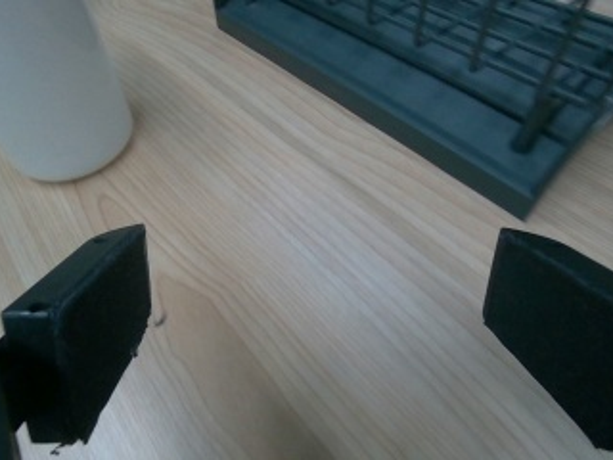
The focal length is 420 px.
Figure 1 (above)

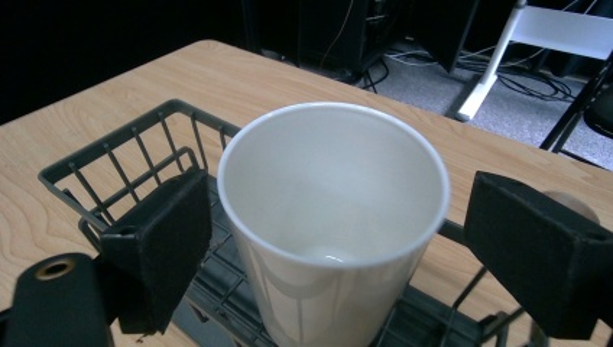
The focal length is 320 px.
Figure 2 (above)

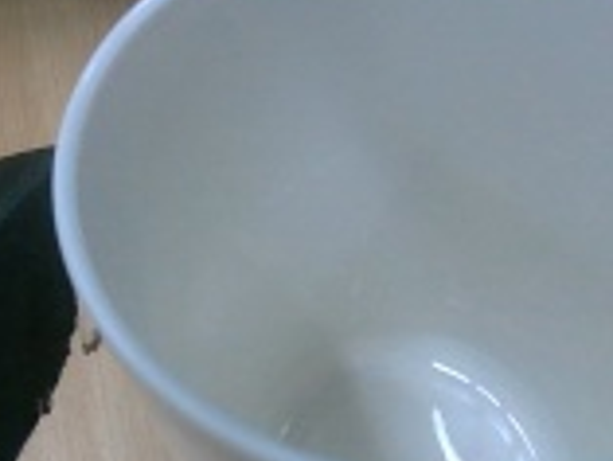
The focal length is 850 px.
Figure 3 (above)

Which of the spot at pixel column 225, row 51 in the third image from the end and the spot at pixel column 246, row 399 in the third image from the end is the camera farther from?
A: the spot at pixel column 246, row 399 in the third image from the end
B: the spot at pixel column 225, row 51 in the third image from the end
B
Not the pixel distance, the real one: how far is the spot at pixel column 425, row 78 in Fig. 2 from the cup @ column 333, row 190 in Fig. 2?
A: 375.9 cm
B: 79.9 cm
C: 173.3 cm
C
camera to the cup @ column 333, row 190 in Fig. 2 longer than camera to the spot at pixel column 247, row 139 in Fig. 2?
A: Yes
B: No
A
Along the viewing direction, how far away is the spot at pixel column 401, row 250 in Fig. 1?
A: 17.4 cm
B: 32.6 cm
A
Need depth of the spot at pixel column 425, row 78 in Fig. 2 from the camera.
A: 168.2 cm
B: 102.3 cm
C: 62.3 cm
A
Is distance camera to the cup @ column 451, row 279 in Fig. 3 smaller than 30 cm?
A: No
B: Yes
B
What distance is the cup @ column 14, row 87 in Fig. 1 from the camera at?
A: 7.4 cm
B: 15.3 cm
B
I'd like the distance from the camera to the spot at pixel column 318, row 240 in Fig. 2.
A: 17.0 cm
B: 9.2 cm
A
